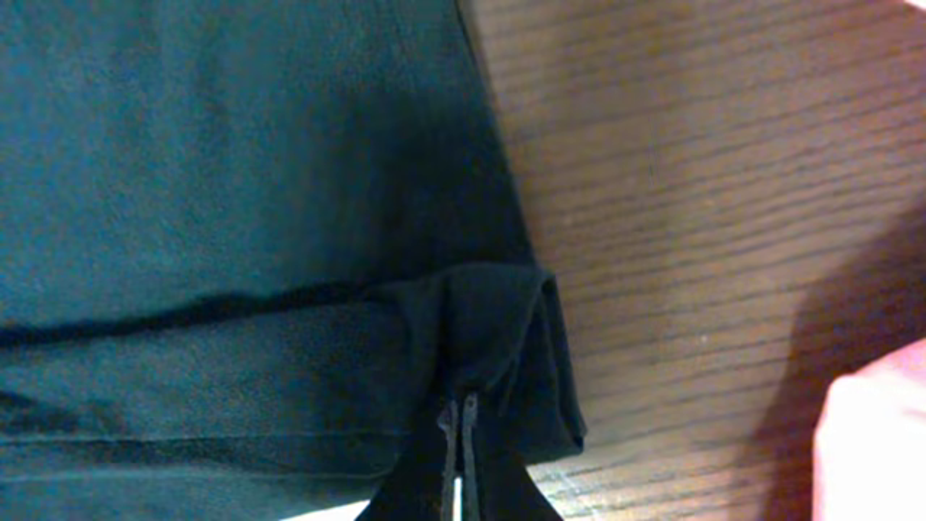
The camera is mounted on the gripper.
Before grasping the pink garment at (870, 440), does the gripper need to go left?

no

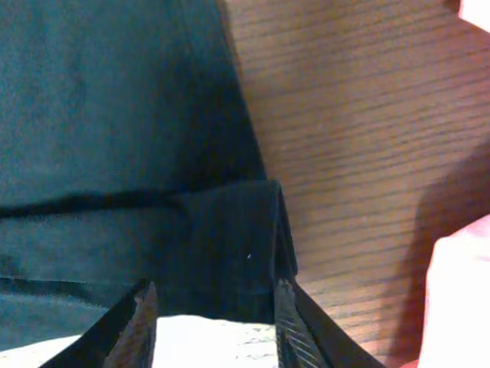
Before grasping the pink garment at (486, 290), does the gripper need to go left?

no

